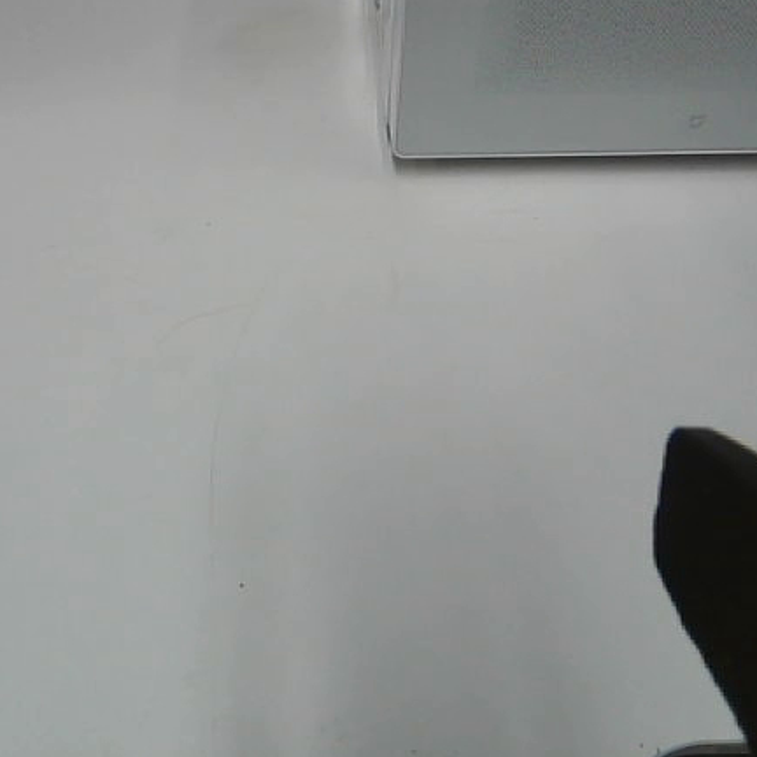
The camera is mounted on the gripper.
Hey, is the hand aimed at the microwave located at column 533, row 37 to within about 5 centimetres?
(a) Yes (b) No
(b)
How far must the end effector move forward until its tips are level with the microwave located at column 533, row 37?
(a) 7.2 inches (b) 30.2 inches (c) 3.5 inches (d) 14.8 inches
(d)
